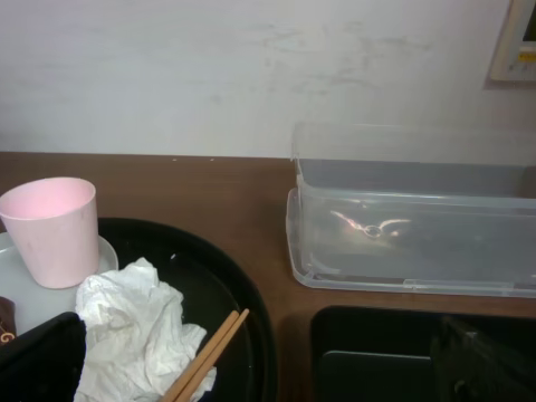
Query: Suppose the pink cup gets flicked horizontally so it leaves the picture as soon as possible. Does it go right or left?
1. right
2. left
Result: 2.
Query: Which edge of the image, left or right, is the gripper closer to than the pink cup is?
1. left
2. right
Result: 2.
